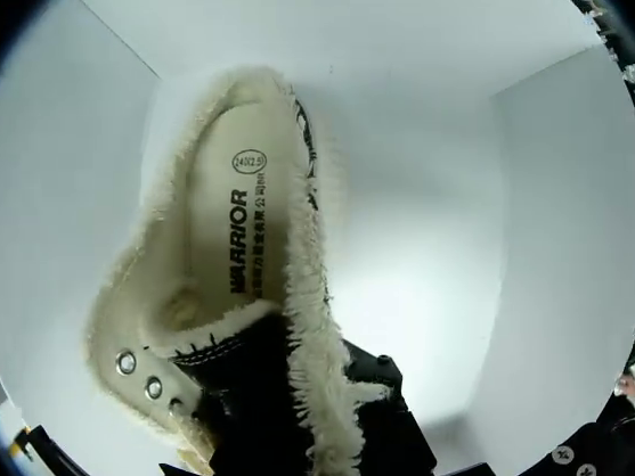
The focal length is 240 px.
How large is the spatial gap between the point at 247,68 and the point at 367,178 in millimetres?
112

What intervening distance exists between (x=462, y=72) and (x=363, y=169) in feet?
0.415

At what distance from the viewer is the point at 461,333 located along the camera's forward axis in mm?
159

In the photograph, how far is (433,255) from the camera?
15.1 centimetres

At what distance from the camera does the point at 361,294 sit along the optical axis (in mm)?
149

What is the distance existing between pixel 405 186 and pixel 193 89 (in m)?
0.160

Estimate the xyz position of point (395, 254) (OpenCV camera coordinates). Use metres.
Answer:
(0.049, 0.010, 0.148)

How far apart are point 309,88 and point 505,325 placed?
0.753 ft

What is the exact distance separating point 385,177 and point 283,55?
113 mm

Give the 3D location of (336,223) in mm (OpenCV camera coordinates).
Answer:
(12, -8, 143)

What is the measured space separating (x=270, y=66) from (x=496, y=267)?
22.8 centimetres

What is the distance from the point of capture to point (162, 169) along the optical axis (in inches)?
5.13

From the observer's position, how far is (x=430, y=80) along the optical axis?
14.2 cm

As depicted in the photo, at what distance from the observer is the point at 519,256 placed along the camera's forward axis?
0.135 meters

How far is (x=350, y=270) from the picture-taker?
14.7 centimetres

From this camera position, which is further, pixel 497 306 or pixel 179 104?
pixel 497 306

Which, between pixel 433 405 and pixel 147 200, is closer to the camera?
pixel 147 200

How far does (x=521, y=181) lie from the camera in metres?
0.130

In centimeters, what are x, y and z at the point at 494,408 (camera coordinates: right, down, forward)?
(15.4, 14.6, 12.6)

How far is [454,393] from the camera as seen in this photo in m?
0.165
